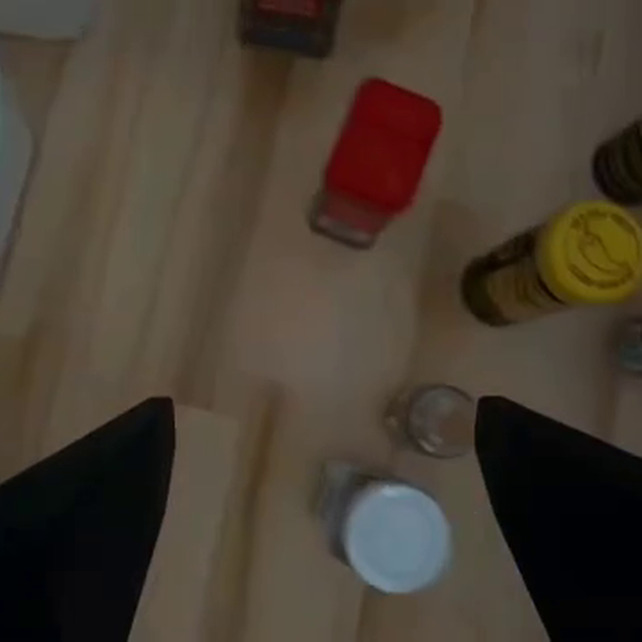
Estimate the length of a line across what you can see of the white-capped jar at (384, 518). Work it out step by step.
Physical span ~ 4.5 cm
Opposite edges: (365, 581), (397, 479)
Span in pixels = sqrt((397 - 365)**2 + (581 - 479)**2) = 107 px
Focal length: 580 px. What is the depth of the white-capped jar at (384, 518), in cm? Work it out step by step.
Distance = focal length * physical span / span in pixels = 580 * 4.5 / 107 = 24.4 cm
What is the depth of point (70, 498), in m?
0.067
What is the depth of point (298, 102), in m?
0.380
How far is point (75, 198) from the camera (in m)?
0.363
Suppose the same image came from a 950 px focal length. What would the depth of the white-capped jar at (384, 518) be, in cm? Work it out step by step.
Distance = focal length * physical span / span in pixels = 950 * 4.5 / 107 = 40.0 cm
